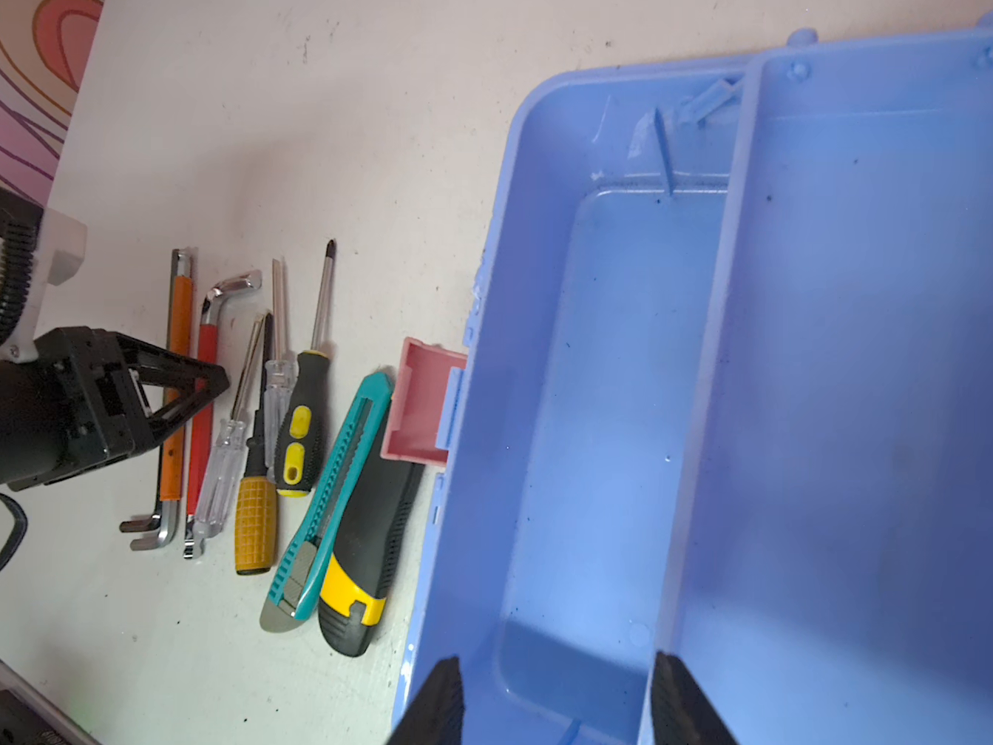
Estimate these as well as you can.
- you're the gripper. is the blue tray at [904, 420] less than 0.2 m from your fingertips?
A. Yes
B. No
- A. Yes
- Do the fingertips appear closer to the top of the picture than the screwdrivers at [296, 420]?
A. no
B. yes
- A. no
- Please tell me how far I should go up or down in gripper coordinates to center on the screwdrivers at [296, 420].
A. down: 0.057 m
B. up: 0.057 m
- A. down: 0.057 m
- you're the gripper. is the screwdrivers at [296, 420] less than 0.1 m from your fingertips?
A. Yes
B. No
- B. No
